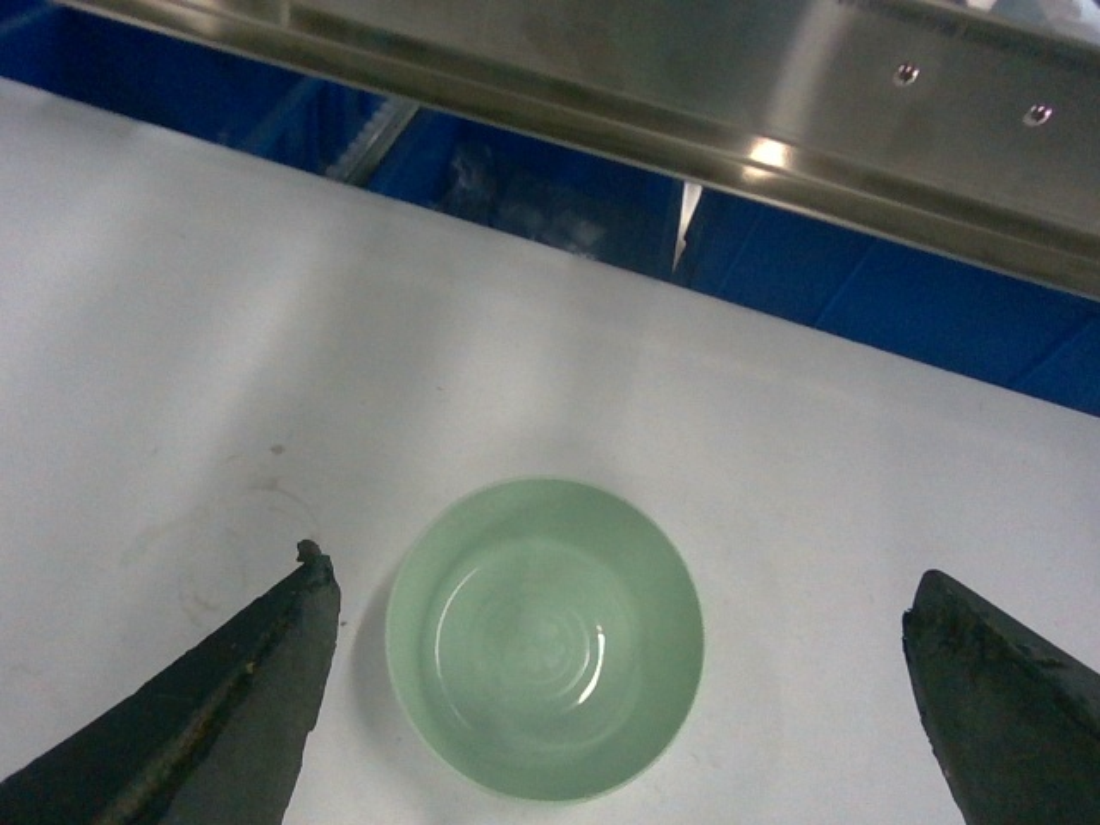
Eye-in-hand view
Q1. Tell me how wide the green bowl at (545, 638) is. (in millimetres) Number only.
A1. 117

